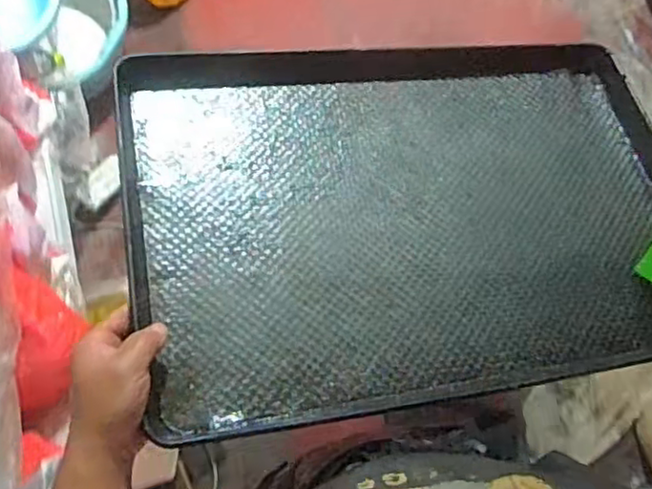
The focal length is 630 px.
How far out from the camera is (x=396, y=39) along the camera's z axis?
1854 mm

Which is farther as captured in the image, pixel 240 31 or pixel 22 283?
pixel 240 31

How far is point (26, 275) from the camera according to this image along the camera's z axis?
1073mm

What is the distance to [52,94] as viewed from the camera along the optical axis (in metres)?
1.425

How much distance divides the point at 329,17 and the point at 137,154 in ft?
4.410

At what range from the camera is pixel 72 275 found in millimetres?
1288

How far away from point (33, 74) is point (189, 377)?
109.7 cm

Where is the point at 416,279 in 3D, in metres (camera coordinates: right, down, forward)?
(0.090, 0.035, 0.626)

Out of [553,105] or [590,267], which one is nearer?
[590,267]

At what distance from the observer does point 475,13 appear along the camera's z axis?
1829 mm

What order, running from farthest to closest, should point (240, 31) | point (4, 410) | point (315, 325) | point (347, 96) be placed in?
point (240, 31) > point (4, 410) > point (347, 96) > point (315, 325)

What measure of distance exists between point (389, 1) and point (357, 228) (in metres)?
1.373

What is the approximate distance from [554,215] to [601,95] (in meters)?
0.205

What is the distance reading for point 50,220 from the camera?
1327 mm

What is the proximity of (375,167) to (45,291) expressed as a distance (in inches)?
27.67

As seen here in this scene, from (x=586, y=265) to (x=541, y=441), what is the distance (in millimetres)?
945

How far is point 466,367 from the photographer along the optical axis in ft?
1.928

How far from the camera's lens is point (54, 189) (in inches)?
53.61

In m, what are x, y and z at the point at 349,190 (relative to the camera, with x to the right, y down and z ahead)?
(0.025, -0.056, 0.666)

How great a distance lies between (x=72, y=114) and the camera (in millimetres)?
1463

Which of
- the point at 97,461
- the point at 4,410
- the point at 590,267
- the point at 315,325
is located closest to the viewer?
the point at 97,461

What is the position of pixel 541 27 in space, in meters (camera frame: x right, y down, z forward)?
(0.613, -0.615, 1.792)

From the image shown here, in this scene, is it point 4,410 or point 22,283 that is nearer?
point 4,410
